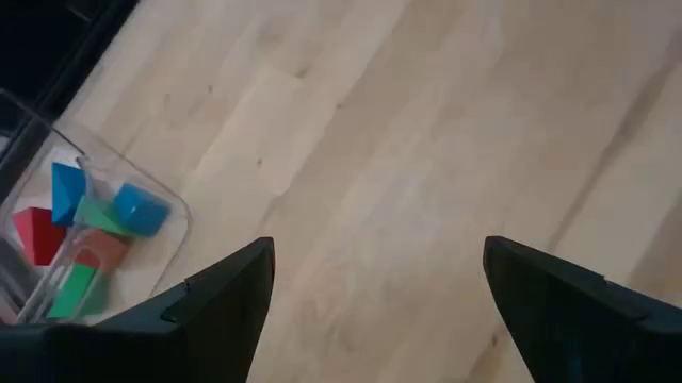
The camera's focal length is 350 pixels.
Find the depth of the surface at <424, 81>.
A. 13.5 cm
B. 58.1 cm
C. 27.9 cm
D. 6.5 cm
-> C
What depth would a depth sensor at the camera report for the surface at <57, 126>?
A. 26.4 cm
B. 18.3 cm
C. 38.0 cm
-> C
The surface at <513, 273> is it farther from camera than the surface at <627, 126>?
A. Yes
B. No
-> B
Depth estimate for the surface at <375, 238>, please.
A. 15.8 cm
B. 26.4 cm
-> B
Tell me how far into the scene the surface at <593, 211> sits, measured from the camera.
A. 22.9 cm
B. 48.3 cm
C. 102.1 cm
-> A
